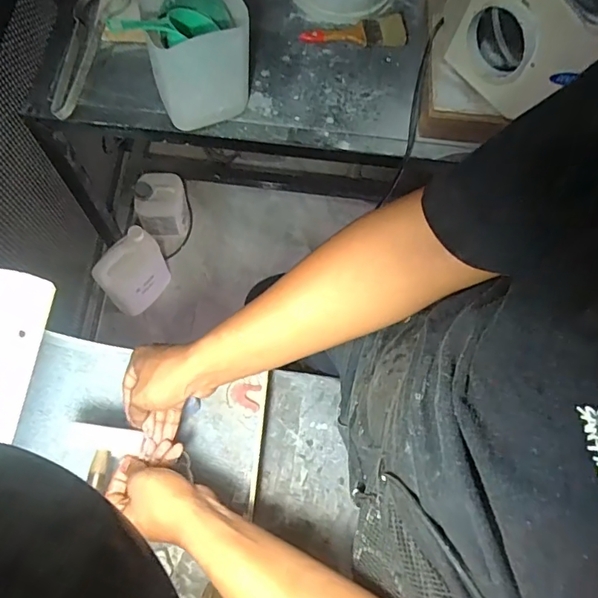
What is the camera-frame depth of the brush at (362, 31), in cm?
91.6
